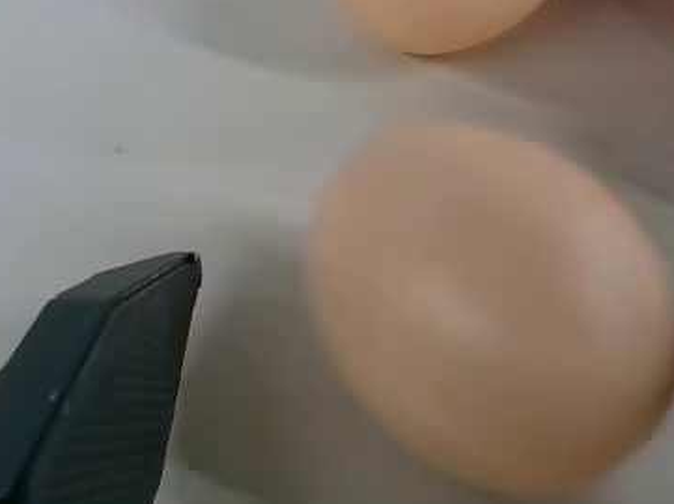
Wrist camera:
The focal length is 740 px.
<question>How far back from the lens is the point at <428, 350>?</question>
<answer>0.082 m.</answer>
<question>Quick one: depth of the point at <62, 361>?</question>
<answer>0.069 m.</answer>
<question>Are the camera and the point at <378, 344> separated by more than 0.047 m? (yes/no)</question>
<answer>Yes.</answer>
<question>Range to the point at <406, 419>?</question>
<answer>0.086 m.</answer>
<question>Depth of the point at <432, 378> from the viewer?</question>
<answer>0.082 m.</answer>
<question>Tell me how far into the scene the point at <488, 447> sits, measured from the camera.</question>
<answer>0.081 m.</answer>
<question>How far does the point at <523, 450> lie from the point of view of this shot?</question>
<answer>0.080 m.</answer>
